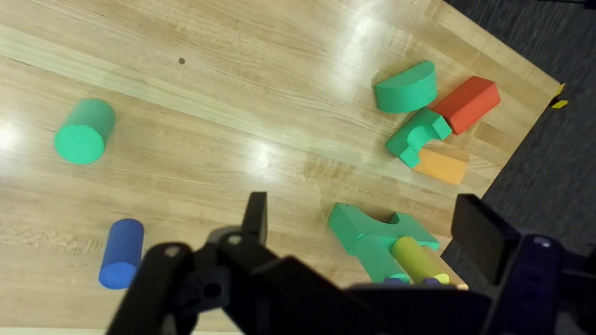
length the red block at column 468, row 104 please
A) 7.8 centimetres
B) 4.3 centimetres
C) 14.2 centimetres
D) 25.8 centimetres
A) 7.8 centimetres
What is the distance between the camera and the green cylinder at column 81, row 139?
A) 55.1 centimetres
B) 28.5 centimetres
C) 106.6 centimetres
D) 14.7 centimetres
B) 28.5 centimetres
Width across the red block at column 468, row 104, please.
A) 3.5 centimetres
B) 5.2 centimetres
B) 5.2 centimetres
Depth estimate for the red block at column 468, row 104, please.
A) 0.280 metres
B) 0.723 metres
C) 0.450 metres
C) 0.450 metres
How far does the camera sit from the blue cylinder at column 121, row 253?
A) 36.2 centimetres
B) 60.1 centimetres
A) 36.2 centimetres
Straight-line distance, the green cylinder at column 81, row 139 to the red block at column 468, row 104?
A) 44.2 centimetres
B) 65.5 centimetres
A) 44.2 centimetres
